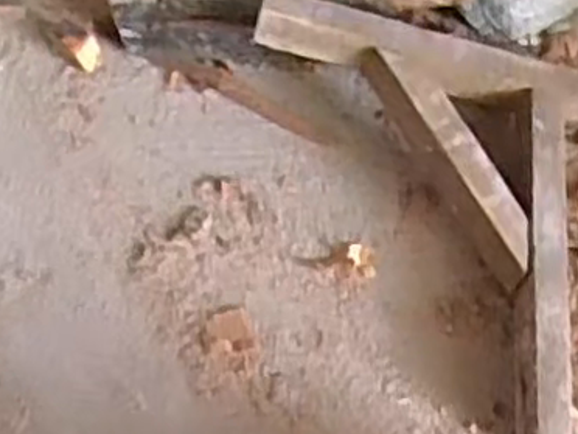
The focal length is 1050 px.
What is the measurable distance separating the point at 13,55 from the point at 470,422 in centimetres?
36.1

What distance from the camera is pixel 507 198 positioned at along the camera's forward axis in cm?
55.7

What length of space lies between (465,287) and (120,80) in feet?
0.82

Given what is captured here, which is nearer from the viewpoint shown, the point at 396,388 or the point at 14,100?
the point at 396,388

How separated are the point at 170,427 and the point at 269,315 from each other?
8.0cm

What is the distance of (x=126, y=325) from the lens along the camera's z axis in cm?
58.1

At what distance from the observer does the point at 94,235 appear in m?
0.61

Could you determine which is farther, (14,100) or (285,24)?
(14,100)

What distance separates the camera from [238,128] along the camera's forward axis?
0.64 metres

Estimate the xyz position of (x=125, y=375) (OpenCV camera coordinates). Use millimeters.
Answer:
(-88, 85, 568)

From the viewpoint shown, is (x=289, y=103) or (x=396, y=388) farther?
(x=289, y=103)

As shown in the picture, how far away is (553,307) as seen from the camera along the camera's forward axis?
0.54m

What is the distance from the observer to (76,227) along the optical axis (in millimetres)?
612

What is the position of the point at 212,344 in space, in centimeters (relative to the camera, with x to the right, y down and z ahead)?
(-4.1, 6.9, 57.2)

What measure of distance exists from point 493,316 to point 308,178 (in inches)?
5.31

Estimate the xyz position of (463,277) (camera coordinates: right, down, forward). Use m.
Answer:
(0.097, 0.033, 0.580)

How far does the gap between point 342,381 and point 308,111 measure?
0.17 meters

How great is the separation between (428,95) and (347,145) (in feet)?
0.24

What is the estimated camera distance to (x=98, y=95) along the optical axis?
0.65 meters

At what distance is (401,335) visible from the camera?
1.866ft

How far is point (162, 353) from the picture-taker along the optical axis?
0.57 meters
